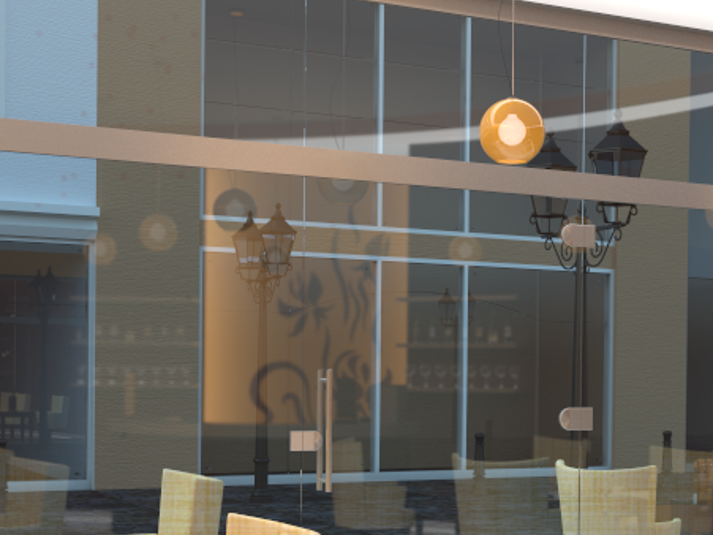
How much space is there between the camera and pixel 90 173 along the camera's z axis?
21.5ft

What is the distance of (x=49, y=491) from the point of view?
20.9 ft

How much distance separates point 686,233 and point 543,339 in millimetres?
1143

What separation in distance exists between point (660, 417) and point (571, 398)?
609 mm

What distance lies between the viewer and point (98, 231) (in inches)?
257

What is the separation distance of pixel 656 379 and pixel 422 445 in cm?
153

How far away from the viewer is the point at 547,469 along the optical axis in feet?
24.5

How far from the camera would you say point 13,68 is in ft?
21.1

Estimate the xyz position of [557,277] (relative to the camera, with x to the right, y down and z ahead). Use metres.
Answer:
(1.09, 0.06, 7.56)

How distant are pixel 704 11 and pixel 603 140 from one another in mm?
988

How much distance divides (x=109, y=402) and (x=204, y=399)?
0.45 m

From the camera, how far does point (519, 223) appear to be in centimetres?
748

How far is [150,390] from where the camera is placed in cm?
659

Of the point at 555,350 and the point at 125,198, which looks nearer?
the point at 125,198

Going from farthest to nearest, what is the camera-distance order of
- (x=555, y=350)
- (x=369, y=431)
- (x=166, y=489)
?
(x=555, y=350)
(x=369, y=431)
(x=166, y=489)

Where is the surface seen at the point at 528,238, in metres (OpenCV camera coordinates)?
(0.92, -0.16, 7.50)

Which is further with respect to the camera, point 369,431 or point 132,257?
point 369,431

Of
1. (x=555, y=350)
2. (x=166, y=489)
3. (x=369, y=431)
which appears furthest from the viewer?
(x=555, y=350)

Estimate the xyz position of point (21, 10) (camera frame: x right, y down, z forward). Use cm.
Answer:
(-148, -113, 647)

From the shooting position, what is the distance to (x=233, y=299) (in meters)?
6.78

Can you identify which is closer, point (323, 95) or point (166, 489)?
point (166, 489)

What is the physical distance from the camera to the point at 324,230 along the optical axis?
7008 mm

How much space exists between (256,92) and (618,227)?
219cm
